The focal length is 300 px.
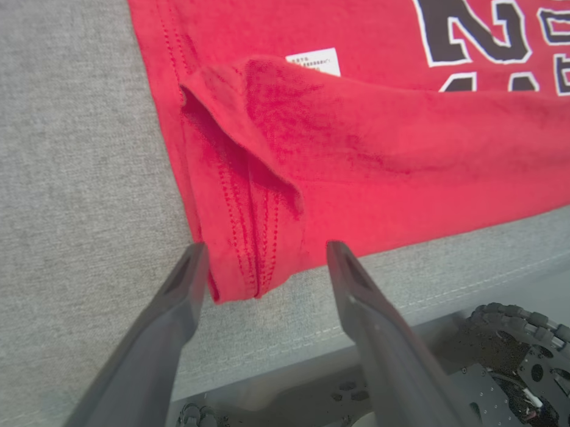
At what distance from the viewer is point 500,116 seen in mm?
170

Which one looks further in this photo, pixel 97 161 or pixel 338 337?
pixel 338 337

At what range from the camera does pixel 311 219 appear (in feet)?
0.468

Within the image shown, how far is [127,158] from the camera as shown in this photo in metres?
0.121

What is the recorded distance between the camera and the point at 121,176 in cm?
12.0

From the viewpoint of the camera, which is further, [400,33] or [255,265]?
[400,33]

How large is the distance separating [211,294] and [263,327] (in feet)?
0.107

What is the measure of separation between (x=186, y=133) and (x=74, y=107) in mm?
45

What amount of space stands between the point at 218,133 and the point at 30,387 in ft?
0.425

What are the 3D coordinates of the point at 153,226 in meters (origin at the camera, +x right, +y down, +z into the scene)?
(-0.056, 0.005, 0.124)

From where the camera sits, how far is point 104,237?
118 mm

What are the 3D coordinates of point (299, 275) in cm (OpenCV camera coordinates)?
(0.7, 3.0, 14.4)

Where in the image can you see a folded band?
(403, 173)

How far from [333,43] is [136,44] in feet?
0.292

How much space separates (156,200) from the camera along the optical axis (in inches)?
4.90

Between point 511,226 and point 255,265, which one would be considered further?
point 511,226

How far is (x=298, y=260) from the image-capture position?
0.460 feet

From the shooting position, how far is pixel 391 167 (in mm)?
151
